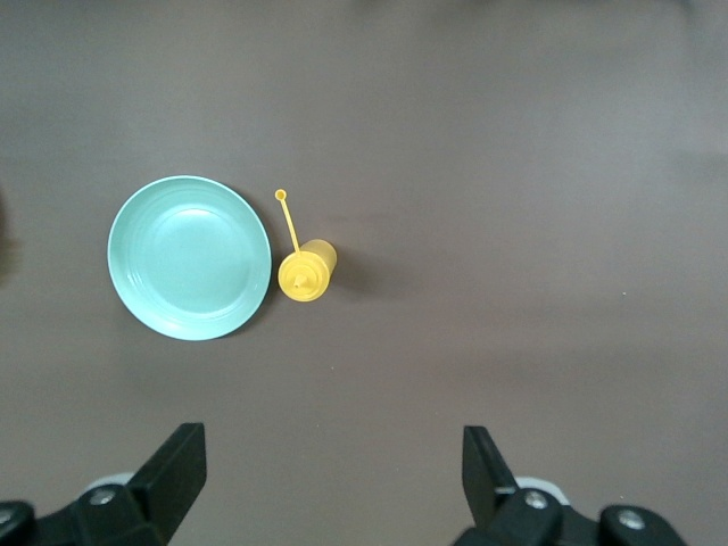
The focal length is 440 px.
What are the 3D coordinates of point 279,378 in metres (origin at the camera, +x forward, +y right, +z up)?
(0.573, -0.114, -0.135)

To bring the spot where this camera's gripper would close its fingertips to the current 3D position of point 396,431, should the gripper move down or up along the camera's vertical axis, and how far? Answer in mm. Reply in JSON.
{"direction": "down", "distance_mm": 148}

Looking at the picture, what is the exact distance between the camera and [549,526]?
3.74 inches

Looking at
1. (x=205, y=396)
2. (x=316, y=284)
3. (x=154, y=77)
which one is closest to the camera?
(x=316, y=284)

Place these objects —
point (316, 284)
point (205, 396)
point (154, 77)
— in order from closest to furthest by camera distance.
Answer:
point (316, 284), point (154, 77), point (205, 396)

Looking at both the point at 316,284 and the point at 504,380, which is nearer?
the point at 316,284

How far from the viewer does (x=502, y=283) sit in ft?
1.80

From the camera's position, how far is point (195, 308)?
554 millimetres

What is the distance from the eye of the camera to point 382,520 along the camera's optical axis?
1.977 ft

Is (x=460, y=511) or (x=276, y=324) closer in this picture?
(x=276, y=324)

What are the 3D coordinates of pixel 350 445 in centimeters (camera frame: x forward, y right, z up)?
(58.6, -2.1, -22.8)

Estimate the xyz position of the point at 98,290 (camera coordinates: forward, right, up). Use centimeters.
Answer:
(55.9, -34.3, -2.0)

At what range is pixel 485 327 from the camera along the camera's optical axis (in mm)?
559

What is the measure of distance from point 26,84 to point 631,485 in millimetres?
924

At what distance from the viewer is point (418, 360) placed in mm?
567

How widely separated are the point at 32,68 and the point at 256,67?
26.8 cm

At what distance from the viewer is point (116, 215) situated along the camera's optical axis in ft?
1.79

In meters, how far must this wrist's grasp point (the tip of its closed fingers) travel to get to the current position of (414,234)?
0.40

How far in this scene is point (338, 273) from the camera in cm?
55.1

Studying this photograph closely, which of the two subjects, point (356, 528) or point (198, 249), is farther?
point (356, 528)

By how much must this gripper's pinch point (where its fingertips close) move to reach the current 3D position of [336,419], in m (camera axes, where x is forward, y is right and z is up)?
(0.417, -0.030, -0.131)

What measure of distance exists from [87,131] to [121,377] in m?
0.31

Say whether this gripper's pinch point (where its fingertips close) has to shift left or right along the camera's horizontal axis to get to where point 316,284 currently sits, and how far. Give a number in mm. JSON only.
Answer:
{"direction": "left", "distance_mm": 35}

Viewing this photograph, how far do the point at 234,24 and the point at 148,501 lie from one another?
53.9 cm

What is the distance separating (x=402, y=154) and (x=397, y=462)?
401 millimetres

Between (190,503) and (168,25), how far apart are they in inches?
21.65

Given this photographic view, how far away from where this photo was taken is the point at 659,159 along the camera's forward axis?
52.6 centimetres
